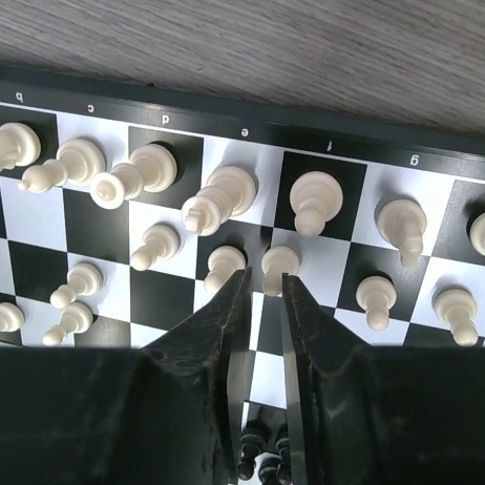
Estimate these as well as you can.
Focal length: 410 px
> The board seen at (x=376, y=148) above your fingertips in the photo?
Yes.
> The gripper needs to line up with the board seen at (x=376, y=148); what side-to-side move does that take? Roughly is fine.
Around 40 millimetres to the right.
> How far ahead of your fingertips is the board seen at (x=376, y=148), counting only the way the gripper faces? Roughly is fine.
37 millimetres from the fingertips.
